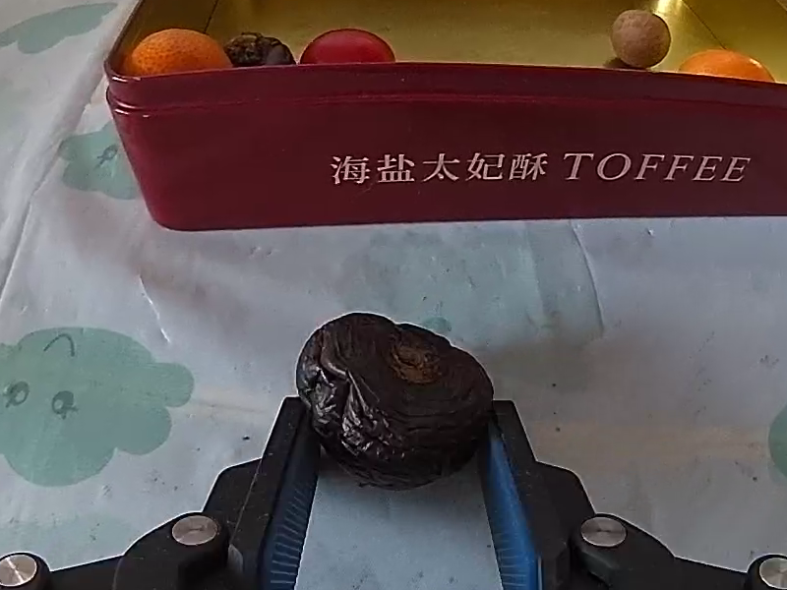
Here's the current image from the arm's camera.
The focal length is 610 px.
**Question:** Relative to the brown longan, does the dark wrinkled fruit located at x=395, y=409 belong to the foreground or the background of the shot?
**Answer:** the foreground

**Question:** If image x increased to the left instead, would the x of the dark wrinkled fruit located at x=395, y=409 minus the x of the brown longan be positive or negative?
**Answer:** positive

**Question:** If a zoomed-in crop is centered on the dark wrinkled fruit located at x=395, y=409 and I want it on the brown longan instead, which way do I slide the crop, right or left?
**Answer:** right

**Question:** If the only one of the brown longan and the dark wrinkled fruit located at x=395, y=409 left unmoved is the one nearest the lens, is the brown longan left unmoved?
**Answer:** no

